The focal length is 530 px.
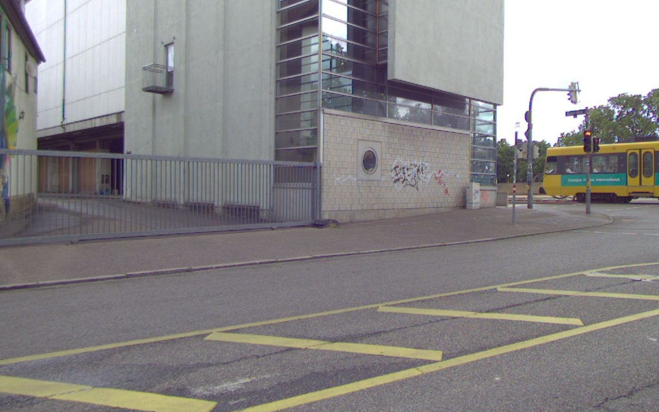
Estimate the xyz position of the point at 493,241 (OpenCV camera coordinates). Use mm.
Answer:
(3833, 794, 12551)

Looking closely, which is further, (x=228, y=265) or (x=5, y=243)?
(x=5, y=243)

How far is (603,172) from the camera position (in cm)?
3201

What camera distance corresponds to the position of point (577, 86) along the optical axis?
3093 centimetres

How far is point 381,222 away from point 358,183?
2.60 meters

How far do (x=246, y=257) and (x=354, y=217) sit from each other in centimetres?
885

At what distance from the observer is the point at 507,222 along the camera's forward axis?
16.8 metres

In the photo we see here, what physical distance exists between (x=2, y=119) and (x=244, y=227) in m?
8.72

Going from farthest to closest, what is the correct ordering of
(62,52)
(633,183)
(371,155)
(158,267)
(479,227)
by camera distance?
(62,52) > (633,183) > (371,155) > (479,227) > (158,267)

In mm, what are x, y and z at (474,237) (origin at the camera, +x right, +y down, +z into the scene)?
(3708, 775, 13753)

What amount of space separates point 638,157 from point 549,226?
18.6 metres

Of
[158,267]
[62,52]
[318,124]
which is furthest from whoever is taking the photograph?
[62,52]

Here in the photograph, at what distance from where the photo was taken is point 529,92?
2633 cm

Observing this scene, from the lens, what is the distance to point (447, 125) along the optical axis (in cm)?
2296

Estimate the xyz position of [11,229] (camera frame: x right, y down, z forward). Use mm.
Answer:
(-8057, 582, 13405)

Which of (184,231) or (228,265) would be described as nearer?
(228,265)

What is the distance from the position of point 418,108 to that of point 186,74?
10157 millimetres

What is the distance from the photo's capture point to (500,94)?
79.4 feet

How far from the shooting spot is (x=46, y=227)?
13921 mm

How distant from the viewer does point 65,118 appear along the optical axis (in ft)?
123

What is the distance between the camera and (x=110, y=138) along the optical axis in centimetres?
3981

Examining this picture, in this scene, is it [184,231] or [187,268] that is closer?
[187,268]

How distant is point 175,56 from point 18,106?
6.75 meters
